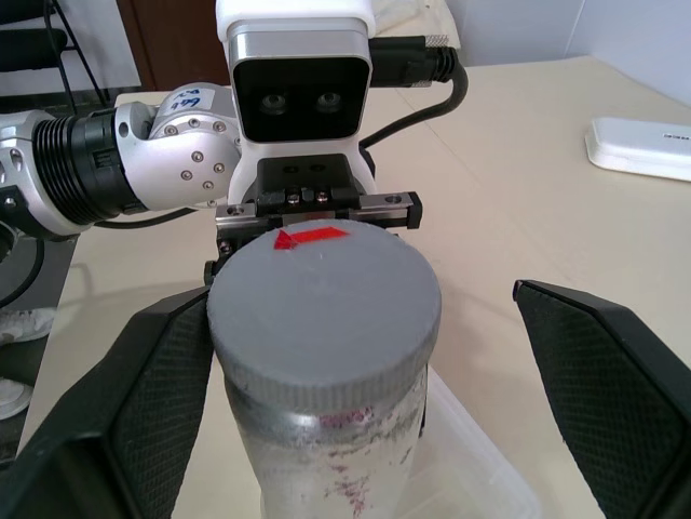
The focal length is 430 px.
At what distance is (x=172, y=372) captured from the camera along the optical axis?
0.07 m

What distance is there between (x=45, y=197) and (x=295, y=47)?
0.565 feet

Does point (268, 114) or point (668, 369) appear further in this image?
point (268, 114)

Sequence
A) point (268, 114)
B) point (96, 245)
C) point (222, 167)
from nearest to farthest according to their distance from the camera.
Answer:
point (268, 114)
point (222, 167)
point (96, 245)

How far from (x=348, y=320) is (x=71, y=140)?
0.681ft

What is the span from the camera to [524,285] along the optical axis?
0.10 meters

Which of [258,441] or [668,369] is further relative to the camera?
[258,441]

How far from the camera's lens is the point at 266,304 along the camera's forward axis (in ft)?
0.28

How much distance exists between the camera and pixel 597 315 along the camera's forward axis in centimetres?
7.4

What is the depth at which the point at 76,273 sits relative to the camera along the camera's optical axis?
36.5cm

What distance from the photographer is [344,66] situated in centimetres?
12.2

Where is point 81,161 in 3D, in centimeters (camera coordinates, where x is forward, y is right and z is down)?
(21.6, -13.3, -4.9)

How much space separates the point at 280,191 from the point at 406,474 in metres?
0.10

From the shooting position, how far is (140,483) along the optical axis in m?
0.06

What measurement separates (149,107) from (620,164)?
518 millimetres

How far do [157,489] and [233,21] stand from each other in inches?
4.47

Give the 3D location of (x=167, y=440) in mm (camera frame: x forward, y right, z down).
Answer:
(68, -28, 29)

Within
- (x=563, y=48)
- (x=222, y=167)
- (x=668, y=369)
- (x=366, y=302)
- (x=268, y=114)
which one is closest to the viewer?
(x=668, y=369)

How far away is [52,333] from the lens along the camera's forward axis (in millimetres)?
318

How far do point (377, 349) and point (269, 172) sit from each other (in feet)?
0.34

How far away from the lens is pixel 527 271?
0.38 metres

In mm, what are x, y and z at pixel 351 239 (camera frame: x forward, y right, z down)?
(102, 2, -4)

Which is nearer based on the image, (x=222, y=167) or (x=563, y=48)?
(x=222, y=167)
